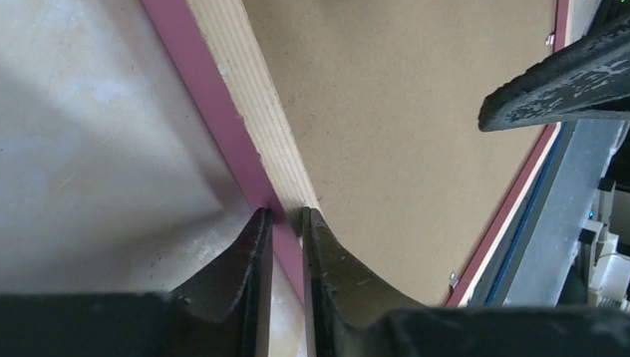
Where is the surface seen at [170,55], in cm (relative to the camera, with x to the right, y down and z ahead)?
(-4.0, -3.4, 11.5)

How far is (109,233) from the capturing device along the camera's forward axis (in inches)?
4.55

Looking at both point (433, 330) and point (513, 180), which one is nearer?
point (433, 330)

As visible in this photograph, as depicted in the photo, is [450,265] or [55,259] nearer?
[55,259]

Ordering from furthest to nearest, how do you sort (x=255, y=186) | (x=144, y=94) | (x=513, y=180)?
(x=513, y=180) → (x=255, y=186) → (x=144, y=94)

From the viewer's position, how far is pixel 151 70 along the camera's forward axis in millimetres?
112

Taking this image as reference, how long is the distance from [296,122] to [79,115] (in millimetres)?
76

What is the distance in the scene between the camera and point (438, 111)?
0.24 meters

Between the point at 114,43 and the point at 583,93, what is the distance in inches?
4.37

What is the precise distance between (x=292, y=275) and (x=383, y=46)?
0.344ft

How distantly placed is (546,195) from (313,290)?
0.54m

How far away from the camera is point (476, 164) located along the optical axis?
0.31 m

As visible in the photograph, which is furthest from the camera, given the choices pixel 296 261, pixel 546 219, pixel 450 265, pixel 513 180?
pixel 546 219

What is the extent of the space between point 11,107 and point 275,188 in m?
0.07

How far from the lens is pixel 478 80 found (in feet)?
0.91

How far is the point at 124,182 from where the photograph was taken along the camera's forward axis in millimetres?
115

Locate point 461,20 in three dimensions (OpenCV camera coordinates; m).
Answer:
(0.079, -0.086, 0.236)

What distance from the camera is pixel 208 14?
0.10 meters

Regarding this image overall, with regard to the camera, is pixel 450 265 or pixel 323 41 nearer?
pixel 323 41

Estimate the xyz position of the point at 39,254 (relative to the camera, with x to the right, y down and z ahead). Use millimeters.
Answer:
(-68, 19, 102)

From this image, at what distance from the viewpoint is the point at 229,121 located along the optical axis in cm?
12.3

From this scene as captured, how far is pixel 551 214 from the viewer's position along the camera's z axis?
23.99 inches

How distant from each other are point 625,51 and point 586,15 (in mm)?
481
